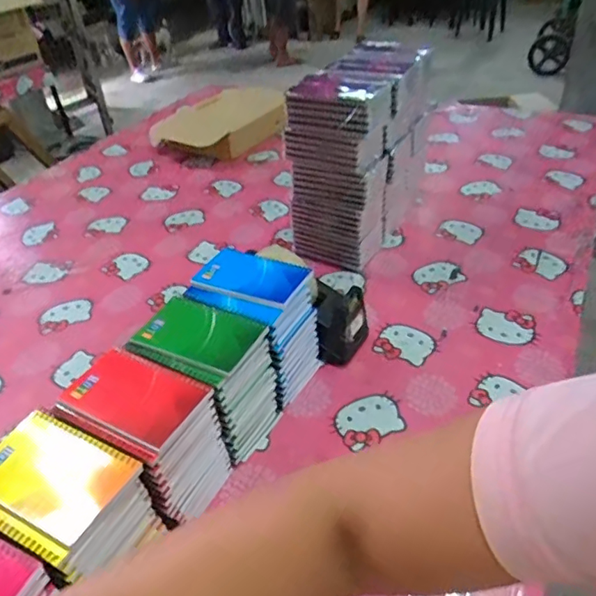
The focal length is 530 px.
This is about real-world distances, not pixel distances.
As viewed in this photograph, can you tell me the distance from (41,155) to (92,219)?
1400 millimetres

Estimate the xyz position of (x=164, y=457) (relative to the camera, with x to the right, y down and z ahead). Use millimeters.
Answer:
(-120, 143, 477)

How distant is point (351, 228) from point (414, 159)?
0.756 ft

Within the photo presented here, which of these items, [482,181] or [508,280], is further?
[482,181]

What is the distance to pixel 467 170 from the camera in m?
1.15

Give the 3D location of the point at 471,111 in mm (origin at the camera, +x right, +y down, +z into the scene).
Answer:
(459, -496, 1408)

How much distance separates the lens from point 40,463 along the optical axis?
46.0 centimetres

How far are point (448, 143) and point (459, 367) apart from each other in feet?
2.47

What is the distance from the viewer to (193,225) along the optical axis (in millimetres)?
1055

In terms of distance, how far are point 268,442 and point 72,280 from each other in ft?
1.66

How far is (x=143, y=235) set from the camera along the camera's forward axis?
1.03 meters

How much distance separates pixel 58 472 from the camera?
0.45 meters

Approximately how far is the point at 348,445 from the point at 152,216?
2.244 ft

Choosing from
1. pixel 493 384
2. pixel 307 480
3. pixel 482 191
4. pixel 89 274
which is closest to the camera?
pixel 307 480

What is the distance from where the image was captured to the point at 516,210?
3.316 ft

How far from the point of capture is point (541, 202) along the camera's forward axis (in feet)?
3.33

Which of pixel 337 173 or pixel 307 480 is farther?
pixel 337 173

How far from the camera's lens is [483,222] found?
988 mm

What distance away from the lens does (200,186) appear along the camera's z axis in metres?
1.19

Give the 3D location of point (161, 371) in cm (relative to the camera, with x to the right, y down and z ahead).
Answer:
(-13.8, 7.4, 53.9)

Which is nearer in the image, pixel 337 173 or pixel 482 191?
pixel 337 173

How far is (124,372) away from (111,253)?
1.624 feet

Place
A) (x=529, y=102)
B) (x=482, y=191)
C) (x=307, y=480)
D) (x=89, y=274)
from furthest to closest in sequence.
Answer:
(x=529, y=102)
(x=482, y=191)
(x=89, y=274)
(x=307, y=480)
